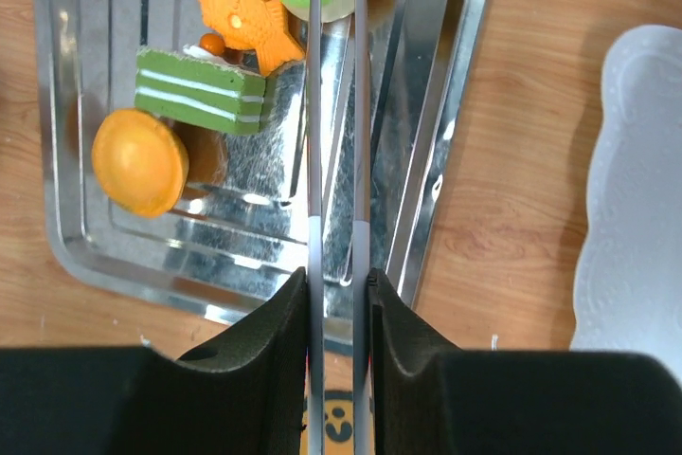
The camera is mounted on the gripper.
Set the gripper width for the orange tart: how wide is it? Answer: 6.1 centimetres
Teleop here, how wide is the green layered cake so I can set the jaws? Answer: 3.5 centimetres
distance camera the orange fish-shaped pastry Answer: 21.7 centimetres
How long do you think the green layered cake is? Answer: 6.9 centimetres
